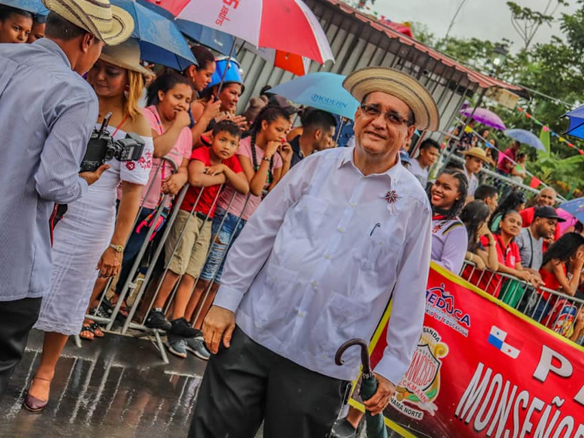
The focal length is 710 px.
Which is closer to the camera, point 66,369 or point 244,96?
point 66,369

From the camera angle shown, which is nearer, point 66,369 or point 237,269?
point 237,269

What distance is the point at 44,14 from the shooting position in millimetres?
6067

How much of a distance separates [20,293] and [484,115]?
19350mm

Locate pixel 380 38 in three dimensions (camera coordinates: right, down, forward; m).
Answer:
(1.46, -2.99, 11.71)

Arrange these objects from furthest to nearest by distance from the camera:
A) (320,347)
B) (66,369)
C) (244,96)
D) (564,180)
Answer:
(564,180), (244,96), (66,369), (320,347)

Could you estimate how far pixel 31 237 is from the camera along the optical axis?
311 cm

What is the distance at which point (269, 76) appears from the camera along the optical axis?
11.4 metres

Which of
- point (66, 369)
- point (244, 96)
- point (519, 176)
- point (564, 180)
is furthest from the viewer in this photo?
point (564, 180)

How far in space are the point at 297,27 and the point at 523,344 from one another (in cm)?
347

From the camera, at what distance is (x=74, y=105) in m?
3.00

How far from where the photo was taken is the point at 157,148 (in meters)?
5.41

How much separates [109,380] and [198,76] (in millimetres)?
3328

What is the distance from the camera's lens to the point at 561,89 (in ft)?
90.9

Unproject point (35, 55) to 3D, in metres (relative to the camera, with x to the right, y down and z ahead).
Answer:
(-1.08, -0.69, 2.99)

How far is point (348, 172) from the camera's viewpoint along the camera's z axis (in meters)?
3.35

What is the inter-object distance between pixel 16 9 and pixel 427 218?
450 cm

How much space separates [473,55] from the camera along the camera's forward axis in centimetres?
4075

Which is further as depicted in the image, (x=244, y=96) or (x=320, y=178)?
(x=244, y=96)

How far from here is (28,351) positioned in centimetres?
490

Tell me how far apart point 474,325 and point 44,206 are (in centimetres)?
343

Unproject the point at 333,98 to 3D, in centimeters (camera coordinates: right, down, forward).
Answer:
(46, -134, 791)

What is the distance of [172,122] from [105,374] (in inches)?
78.6
